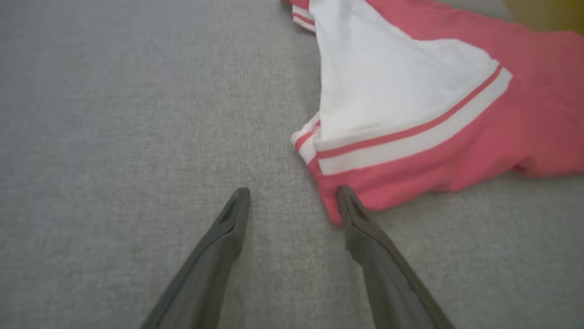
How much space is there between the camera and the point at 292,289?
8.6 centimetres

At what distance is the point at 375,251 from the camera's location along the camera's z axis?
0.237 feet

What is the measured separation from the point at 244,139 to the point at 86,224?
0.251ft

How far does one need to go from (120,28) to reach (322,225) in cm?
20.5

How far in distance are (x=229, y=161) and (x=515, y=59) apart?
272 millimetres

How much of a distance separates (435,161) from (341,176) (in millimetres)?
49

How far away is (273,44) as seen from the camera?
166 millimetres

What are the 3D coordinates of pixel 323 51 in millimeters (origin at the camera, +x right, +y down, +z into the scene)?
(18, -70, 126)

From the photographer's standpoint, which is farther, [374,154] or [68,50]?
[68,50]

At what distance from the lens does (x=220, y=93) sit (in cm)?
13.2

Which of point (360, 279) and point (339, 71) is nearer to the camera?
point (360, 279)

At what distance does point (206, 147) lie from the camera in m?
0.111

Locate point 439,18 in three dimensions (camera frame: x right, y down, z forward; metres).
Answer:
(0.159, -0.167, 0.230)

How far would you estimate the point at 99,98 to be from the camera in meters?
0.121

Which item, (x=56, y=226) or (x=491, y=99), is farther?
(x=491, y=99)

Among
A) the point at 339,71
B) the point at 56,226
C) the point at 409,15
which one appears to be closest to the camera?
the point at 56,226

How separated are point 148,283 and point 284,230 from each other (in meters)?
0.055

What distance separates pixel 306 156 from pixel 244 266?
0.056 m

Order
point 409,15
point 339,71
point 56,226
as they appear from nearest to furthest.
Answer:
1. point 56,226
2. point 339,71
3. point 409,15

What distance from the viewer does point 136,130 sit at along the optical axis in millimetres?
112

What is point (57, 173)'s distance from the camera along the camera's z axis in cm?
9.6

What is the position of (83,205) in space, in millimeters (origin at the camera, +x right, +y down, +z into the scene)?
(-88, 13, 91)

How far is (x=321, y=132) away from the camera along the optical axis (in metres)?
0.107
